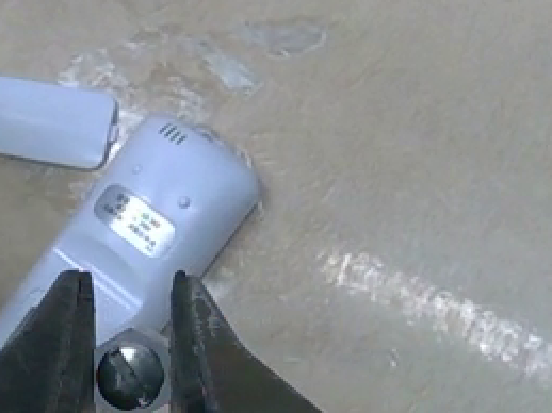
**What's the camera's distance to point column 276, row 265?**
I'd say 26.7 centimetres.

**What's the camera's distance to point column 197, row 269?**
I'd say 25.8 centimetres.

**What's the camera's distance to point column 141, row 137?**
I'd say 25.8 centimetres.

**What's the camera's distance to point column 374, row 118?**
I'd say 27.4 centimetres.

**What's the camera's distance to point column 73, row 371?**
I'd say 9.5 centimetres.

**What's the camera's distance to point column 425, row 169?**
I'd say 27.0 centimetres.

